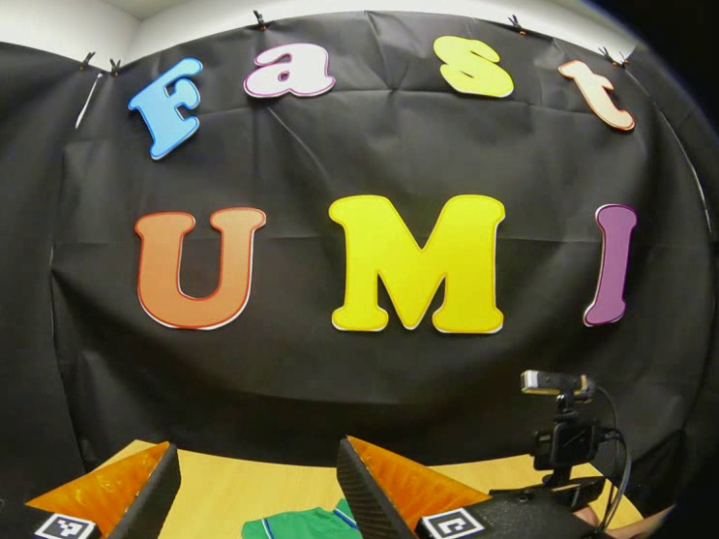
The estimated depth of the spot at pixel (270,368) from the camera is 0.532m.
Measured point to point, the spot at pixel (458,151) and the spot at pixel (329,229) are 0.328m apart.
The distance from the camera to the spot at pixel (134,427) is 0.493m.
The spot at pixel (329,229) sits 0.551m from the camera.
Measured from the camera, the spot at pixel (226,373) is 0.522m away.
